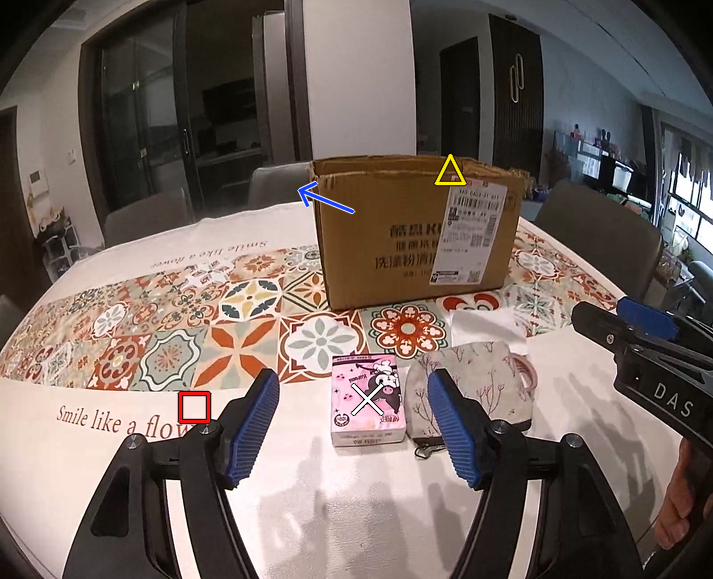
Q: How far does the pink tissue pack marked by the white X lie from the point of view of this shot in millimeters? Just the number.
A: 185
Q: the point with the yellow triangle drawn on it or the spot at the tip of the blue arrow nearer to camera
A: point with the yellow triangle drawn on it
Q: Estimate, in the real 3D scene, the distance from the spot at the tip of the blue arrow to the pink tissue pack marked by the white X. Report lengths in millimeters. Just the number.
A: 674
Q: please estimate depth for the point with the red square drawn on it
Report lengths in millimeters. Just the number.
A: 208
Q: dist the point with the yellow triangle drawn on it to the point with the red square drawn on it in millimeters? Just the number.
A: 443
